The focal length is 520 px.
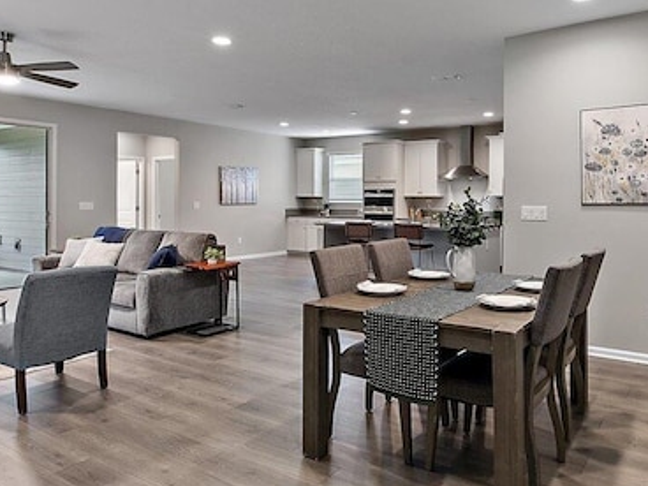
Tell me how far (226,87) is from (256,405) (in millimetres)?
4382

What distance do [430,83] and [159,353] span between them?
13.6ft

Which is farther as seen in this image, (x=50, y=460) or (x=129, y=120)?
(x=129, y=120)

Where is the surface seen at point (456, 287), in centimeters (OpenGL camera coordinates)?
(75, -24, -287)

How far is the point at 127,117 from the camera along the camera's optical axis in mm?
8548

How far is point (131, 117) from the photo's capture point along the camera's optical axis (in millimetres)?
8598

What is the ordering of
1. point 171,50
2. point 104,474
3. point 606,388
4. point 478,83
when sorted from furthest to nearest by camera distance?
point 478,83
point 171,50
point 606,388
point 104,474

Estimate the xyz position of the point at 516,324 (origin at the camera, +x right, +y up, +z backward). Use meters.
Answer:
(0.79, -0.33, -2.08)

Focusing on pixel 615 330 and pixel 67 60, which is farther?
pixel 67 60

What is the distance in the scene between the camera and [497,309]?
235cm

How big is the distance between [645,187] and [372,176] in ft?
22.1

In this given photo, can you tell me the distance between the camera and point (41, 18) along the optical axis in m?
4.07

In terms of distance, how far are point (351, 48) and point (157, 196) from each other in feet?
21.2

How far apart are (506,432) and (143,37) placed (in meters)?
4.22

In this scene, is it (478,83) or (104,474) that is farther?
(478,83)

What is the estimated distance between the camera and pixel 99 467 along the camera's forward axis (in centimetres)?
263

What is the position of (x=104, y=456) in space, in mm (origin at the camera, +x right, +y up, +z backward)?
(-1038, -1013, -2733)

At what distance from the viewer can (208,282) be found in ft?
17.4

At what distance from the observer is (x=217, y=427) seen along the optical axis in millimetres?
3029

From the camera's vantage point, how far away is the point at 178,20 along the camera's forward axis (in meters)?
4.05

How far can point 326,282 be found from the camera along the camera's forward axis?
9.35 ft

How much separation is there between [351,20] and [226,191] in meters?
6.74

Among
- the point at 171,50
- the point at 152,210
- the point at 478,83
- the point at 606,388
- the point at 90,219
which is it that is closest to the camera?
the point at 606,388
